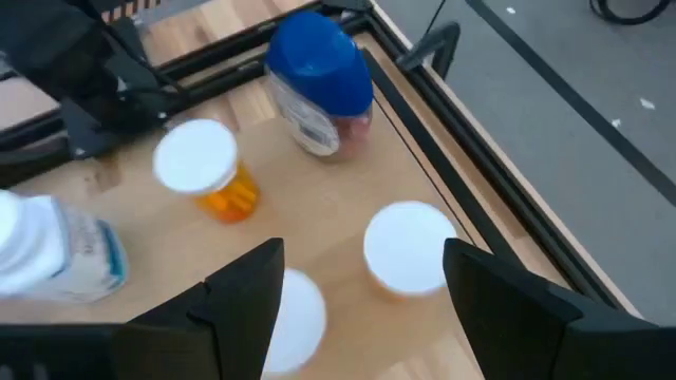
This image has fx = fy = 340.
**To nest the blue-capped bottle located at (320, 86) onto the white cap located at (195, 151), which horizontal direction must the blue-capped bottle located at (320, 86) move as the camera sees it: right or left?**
left

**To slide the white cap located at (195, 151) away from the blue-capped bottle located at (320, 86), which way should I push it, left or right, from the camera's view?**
left

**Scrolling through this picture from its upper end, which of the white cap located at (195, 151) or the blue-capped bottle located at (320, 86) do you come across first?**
the blue-capped bottle

